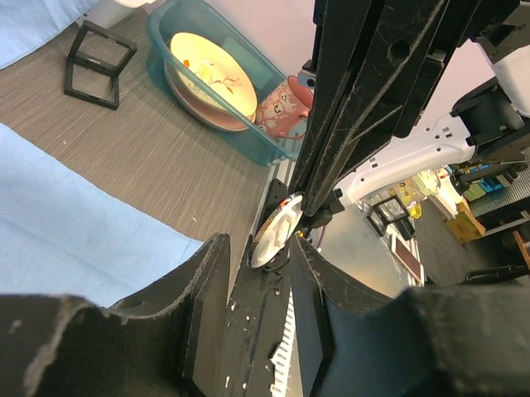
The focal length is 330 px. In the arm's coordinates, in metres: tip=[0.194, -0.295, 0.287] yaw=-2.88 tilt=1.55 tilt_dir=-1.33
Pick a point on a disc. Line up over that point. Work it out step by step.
Disc: at (273, 235)
Going straight down, the gripper lands at: (258, 240)
Gap right in the picture ~ 0.003 m
Gap up in the picture ~ 0.000 m
Picture right, in the arm's axes = (cos(yaw), sin(yaw)) = (cos(-2.88), sin(-2.88)) = (-0.966, -0.259)
Picture up, in the arm's axes = (-sin(yaw), cos(yaw)) = (0.259, -0.966)
Move = gap right * picture right + gap up * picture up = 0.003 * (-0.966, -0.259) + 0.000 * (0.259, -0.966) = (-0.003, -0.001) m
Goal = tip + move = (0.194, -0.295) + (-0.003, -0.001) = (0.191, -0.296) m
Length of the move = sqrt((-0.003)**2 + (-0.001)**2) = 0.003 m
Lined up before the move (within 0.02 m)? 0.003 < 0.02, so yes
